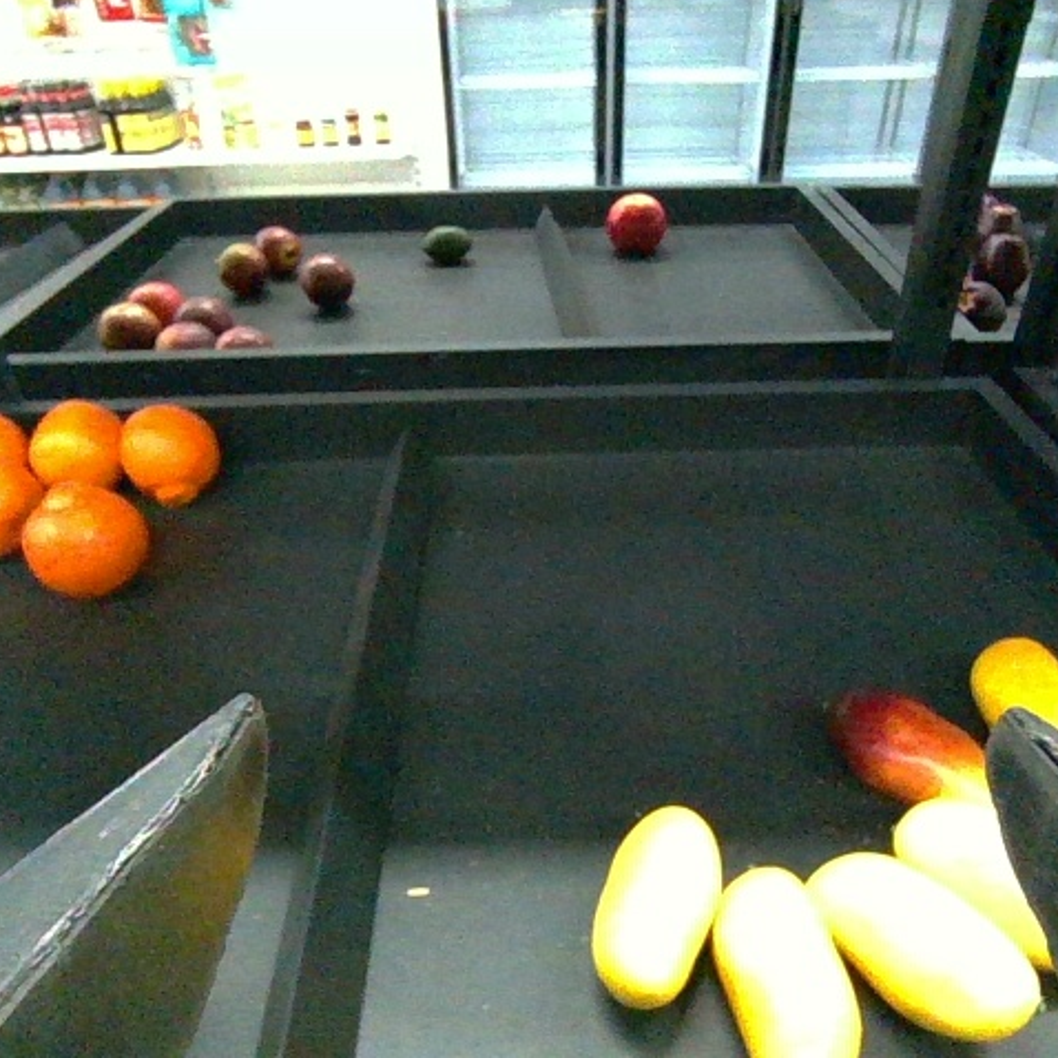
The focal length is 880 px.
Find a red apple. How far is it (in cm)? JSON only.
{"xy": [634, 218], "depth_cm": 149.1}
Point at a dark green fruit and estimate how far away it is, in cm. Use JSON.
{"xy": [448, 244], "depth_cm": 149.1}
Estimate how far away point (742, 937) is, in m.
0.470
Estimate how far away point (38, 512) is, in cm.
75.8
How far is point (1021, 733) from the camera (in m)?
0.096
